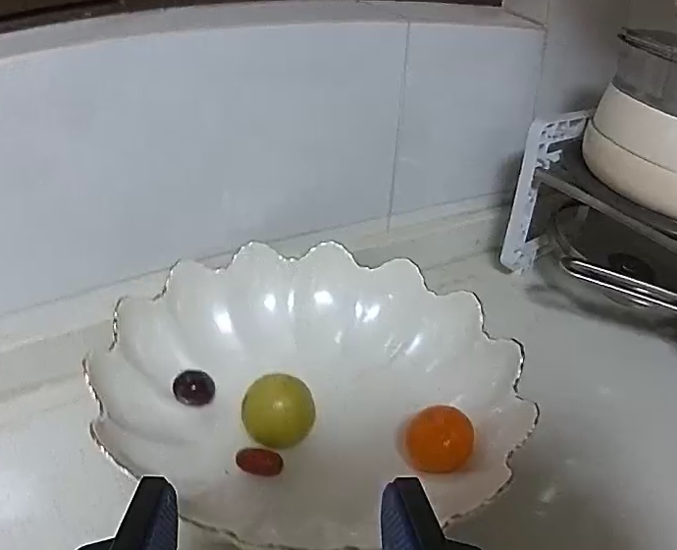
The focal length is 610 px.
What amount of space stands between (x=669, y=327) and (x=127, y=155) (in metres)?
0.543

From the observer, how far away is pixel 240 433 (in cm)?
39.3

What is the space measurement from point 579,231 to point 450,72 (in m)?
0.249

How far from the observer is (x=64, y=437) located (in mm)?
383

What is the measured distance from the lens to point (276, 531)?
326 millimetres

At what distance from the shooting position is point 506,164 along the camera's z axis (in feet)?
2.063

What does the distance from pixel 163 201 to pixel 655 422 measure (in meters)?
0.432

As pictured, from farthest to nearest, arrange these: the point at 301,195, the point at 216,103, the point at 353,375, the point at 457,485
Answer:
the point at 301,195
the point at 353,375
the point at 216,103
the point at 457,485

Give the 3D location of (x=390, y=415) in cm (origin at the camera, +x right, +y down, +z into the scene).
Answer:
(3.7, 9.9, 41.9)

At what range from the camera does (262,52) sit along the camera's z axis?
41.5 cm

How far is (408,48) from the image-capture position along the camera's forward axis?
1.587ft

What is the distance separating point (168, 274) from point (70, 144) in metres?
0.136

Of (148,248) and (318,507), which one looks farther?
(148,248)

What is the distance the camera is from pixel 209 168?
439 mm

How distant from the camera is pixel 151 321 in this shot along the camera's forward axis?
0.415 m

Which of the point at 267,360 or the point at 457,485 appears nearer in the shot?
the point at 457,485

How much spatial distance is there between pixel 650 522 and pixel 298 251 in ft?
1.186

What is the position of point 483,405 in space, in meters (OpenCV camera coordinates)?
(0.098, 0.085, 0.389)

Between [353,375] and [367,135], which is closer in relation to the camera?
[353,375]

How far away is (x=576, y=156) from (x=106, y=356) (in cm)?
45.7

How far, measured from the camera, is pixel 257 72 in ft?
1.384

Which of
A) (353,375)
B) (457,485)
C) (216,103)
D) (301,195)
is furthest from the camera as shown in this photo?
(301,195)

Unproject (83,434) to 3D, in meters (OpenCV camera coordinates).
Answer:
(-0.179, 0.110, 0.387)
